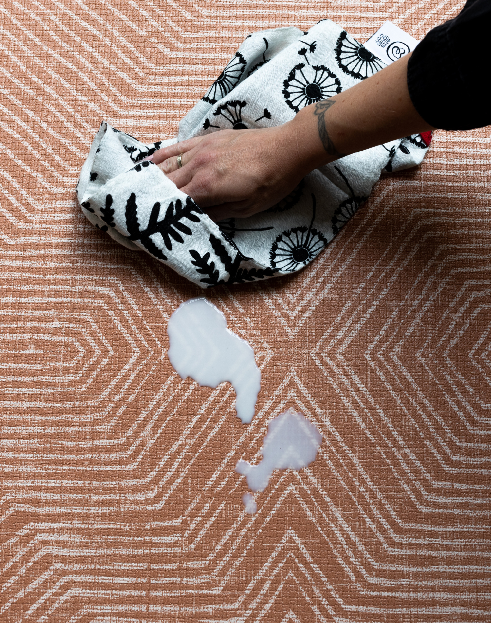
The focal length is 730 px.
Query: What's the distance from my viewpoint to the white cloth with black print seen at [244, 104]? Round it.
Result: 0.71 m
